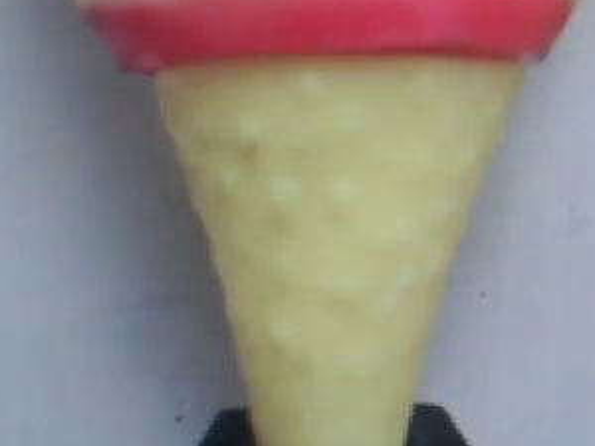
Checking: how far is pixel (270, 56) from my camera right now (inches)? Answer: I'd estimate 3 inches.
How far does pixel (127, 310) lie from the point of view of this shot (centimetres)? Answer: Somewhere near 14 centimetres.
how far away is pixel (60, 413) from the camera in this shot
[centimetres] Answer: 14 centimetres.
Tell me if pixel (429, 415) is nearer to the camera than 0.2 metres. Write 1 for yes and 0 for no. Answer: 1
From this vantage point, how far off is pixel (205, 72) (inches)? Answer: Approximately 3 inches.
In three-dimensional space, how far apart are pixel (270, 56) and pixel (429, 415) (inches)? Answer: 2 inches
